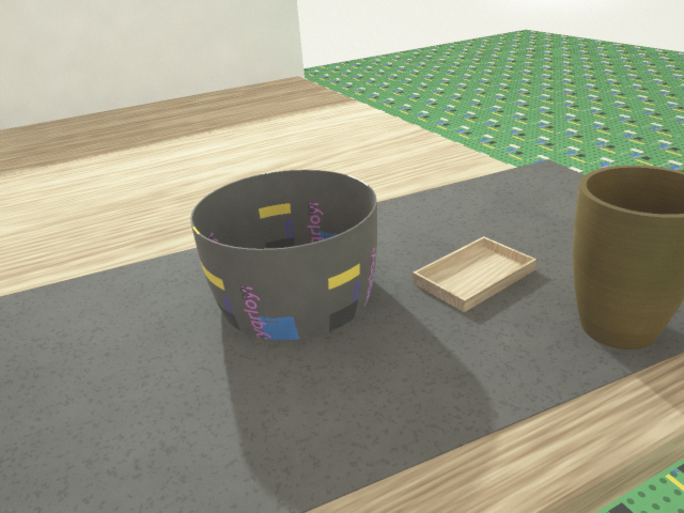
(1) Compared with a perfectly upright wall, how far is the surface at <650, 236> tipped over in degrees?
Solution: 1 degree
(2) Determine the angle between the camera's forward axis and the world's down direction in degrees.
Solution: 60 degrees
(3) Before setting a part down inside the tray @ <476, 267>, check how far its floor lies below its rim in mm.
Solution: 8 mm
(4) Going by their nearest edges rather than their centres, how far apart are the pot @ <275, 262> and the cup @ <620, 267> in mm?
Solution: 124 mm
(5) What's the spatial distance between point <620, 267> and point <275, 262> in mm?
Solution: 196 mm
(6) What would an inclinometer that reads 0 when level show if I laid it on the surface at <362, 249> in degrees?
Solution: 88 degrees
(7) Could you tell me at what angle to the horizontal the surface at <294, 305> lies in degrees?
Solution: 83 degrees
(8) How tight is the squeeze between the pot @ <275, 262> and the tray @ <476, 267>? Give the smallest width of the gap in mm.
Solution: 30 mm
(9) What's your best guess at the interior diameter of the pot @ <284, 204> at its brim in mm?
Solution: 125 mm
